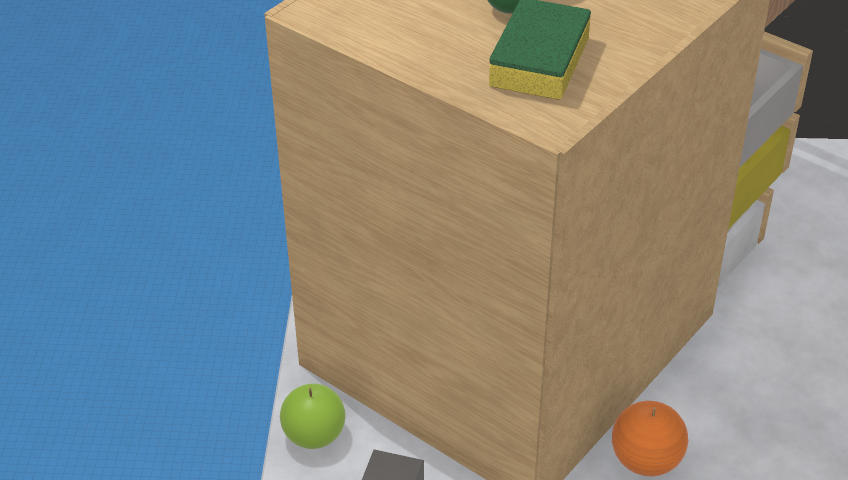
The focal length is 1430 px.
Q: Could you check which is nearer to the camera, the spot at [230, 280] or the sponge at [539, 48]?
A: The sponge at [539, 48].
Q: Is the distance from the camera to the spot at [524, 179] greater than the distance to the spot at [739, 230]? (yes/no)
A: No.
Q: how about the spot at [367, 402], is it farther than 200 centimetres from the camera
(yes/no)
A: No.
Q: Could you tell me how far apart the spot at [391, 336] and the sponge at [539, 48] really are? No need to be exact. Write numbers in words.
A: Thirty-five centimetres.
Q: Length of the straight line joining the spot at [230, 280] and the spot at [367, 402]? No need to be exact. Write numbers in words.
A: One hundred eleven centimetres.
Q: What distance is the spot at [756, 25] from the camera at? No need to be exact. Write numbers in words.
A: One hundred twenty-five centimetres.
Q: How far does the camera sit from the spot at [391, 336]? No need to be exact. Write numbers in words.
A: One hundred thirty-two centimetres.
